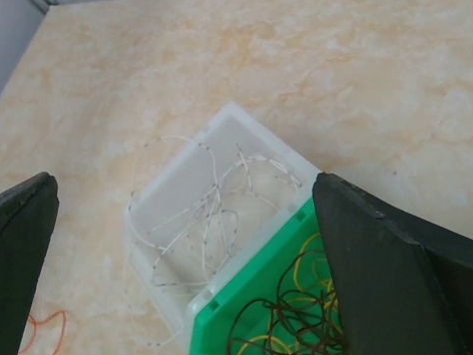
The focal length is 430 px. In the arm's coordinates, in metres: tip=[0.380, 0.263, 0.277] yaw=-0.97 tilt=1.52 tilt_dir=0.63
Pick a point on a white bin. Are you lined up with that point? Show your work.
White bin: pixel (174, 181)
Spot straight below the gripper: (342, 326)
Offset right in the picture ≈ -0.112 m
Offset up in the picture ≈ 0.119 m
Picture right, in the arm's axes = (cos(yaw), sin(yaw)) = (cos(-0.97), sin(-0.97)) = (0.565, -0.825)
Picture up, in the arm's axes = (-sin(yaw), cos(yaw)) = (0.825, 0.565)
Move = offset right · picture right + offset up · picture up = -0.112 · (0.565, -0.825) + 0.119 · (0.825, 0.565) = (0.035, 0.160) m
Goal = tip + move = (0.380, 0.263) + (0.035, 0.160) = (0.415, 0.423) m
Length of the move = √(0.035² + 0.160²) = 0.164 m
Lined up (within 0.02 m)? 0.164 ≥ 0.02, so no
